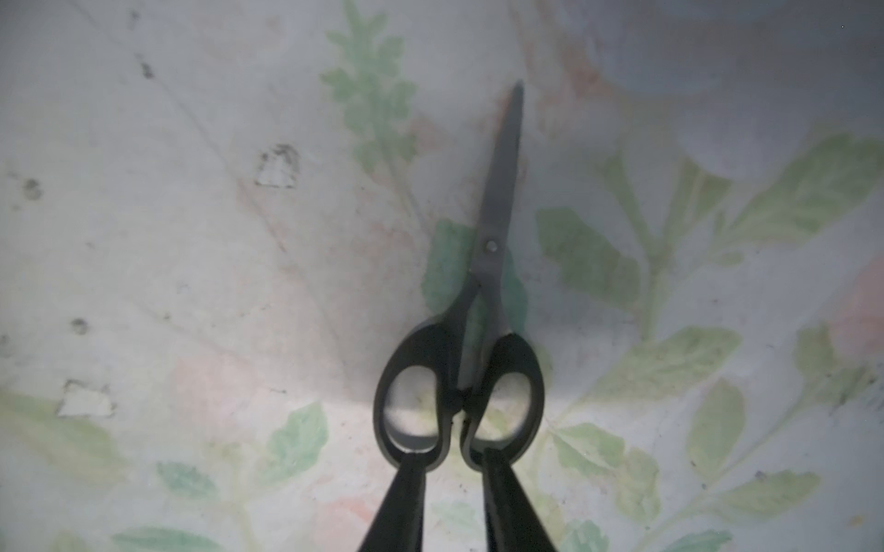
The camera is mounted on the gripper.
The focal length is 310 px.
Question: tool tip to the long black scissors at (431, 347), distance please
Answer: about 0.032m

